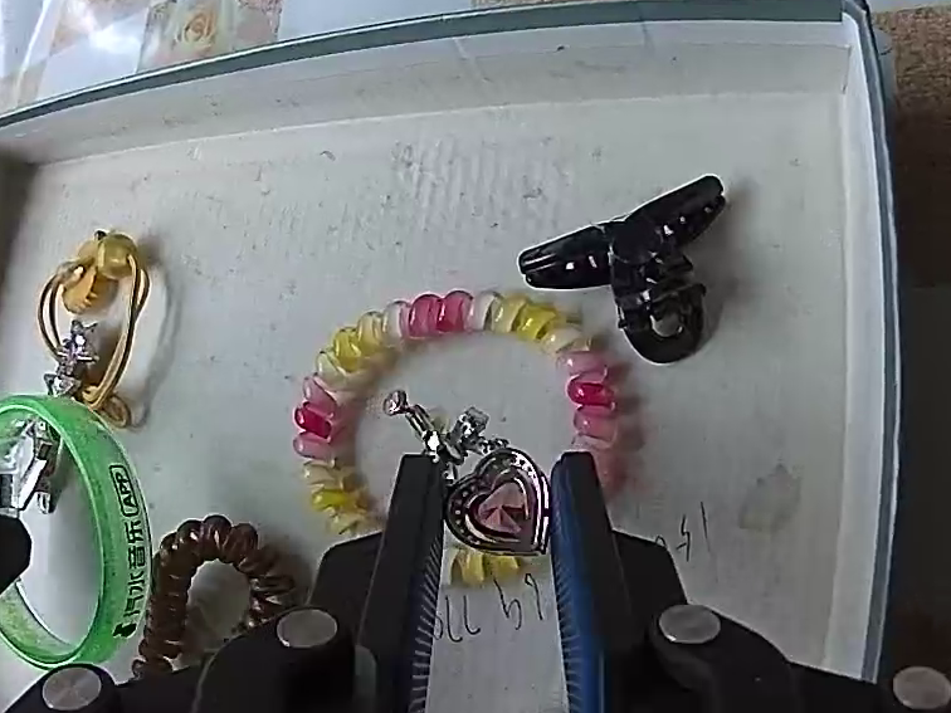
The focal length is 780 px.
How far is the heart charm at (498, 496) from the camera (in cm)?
13.5
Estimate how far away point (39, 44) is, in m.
0.28
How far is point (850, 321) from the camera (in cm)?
14.1
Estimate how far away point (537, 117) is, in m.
0.18
